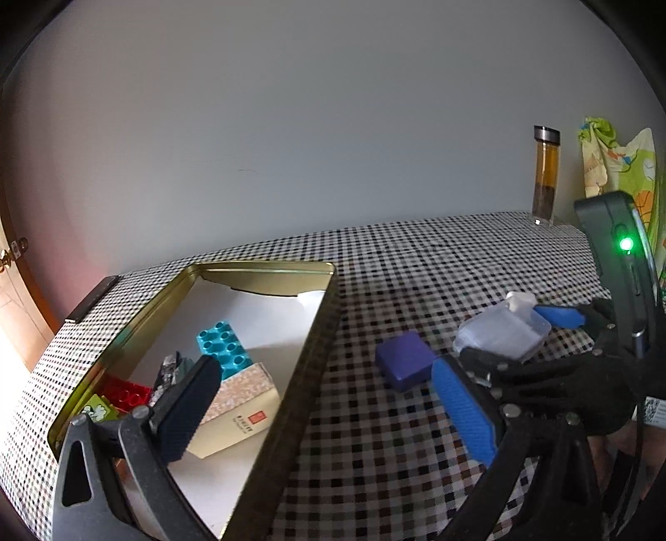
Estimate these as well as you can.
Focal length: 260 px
1. Of the open golden tin at column 267, row 277 and the red brick at column 125, row 393, which lies nearer to the camera?
the red brick
2. Which one is closer up, the turquoise studded brick at column 223, row 348 or the beige card box at column 237, row 410?
the beige card box
3. Checking: how far is the point at column 517, row 318 from my camera right now? Measure in m. No need to be exact.
0.16 m
4. What's the distance from my viewpoint to the point at column 522, row 155? Measure in m. No need to be exact.
0.38 m
5. Please give distance of the beige card box at column 237, row 410 from the open golden tin at column 267, row 277. Measure in m. No need to be exact.
0.17 m
6. What depth does the camera see the point at column 128, row 160 at? Measure in m. No need to be exact.
0.37 m
7. I'd like to know which is nearer the camera: the point at column 413, row 262 or the point at column 335, row 288.
the point at column 335, row 288
